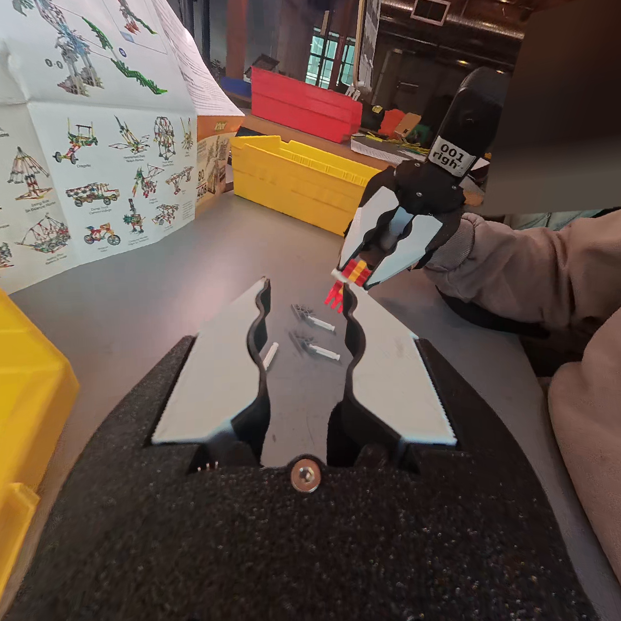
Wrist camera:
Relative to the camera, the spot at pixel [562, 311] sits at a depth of thirty-three centimetres.
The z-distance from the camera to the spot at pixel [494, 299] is thirty-five centimetres.
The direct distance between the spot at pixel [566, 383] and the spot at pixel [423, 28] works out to six hundred ninety centimetres.
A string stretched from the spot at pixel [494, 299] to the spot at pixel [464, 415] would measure thirty-five centimetres.
